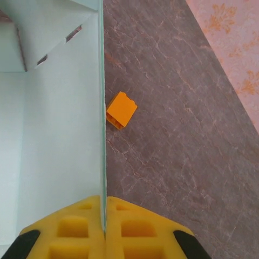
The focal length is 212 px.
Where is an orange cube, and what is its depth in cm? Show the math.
Position in the image: (121, 111)
Opposite edges: (111, 123), (129, 98)
Size in pixels = sqrt((129 - 111)^2 + (123 - 98)^2) = 31 px
Actual size ≈ 4.1 cm
Distance = focal length * actual size / size in pixels = 212 * 4.1 / 31 = 28.0 cm
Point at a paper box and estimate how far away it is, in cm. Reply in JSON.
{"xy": [40, 135], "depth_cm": 15.9}
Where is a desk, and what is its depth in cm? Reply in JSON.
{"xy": [174, 135], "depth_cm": 32.2}
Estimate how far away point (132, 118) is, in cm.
29.5
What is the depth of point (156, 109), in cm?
31.9
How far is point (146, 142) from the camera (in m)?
0.295
